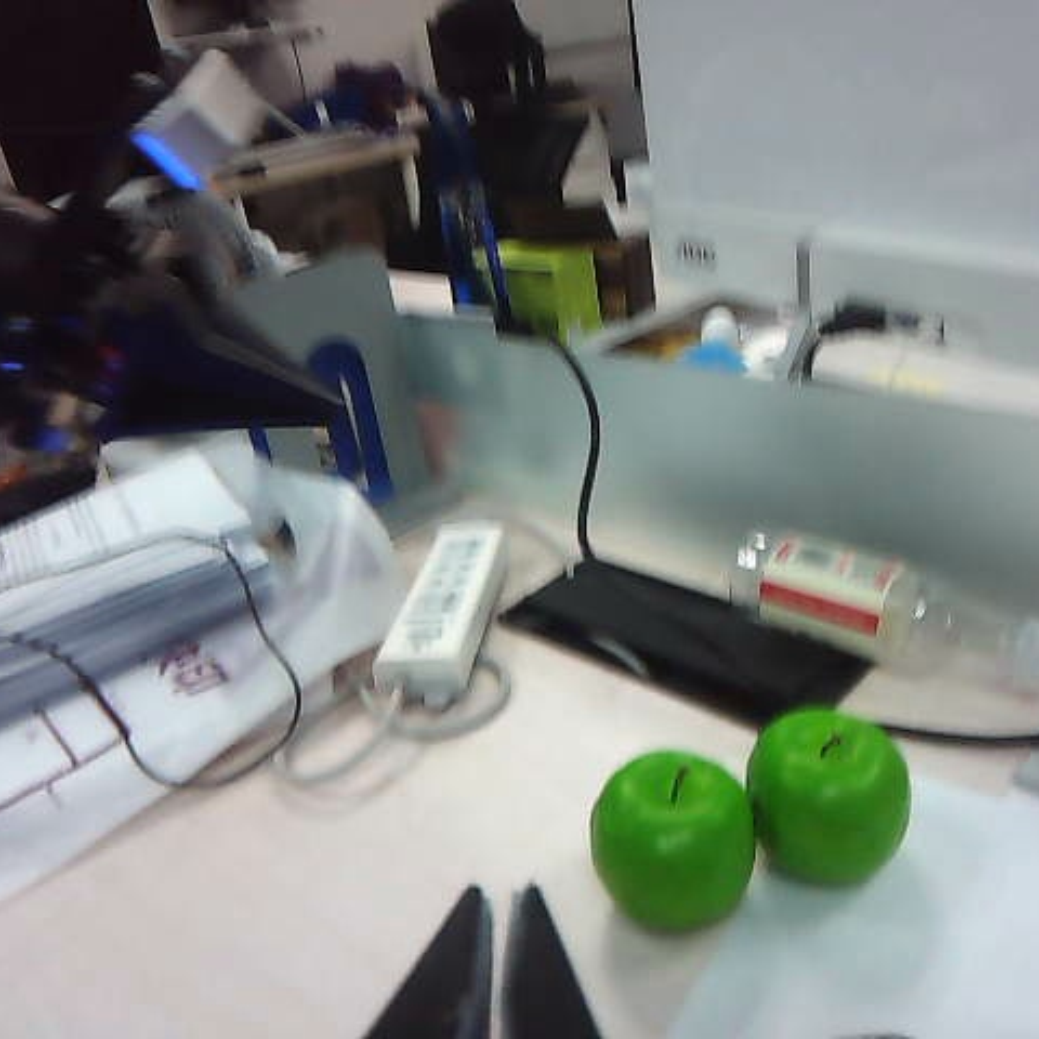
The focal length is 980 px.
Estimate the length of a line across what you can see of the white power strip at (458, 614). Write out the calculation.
Real size ≈ 6.2 cm
Edge pixels: (408, 597), (488, 624)
Size in pixels = √((488 - 408)² + (624 - 597)²) = 84 px
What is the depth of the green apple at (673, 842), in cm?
44.8
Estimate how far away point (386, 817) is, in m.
0.575
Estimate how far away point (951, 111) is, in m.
0.667
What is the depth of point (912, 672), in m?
0.631
